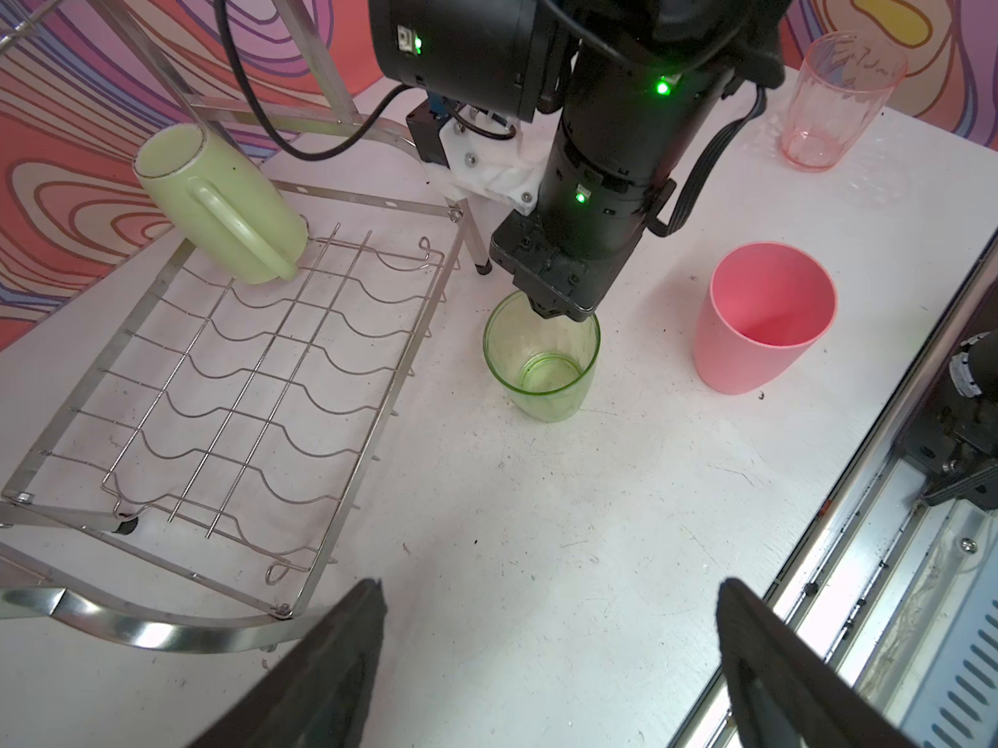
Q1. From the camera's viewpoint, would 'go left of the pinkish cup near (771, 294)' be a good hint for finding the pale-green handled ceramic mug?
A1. yes

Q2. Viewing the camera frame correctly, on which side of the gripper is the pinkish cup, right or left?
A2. right

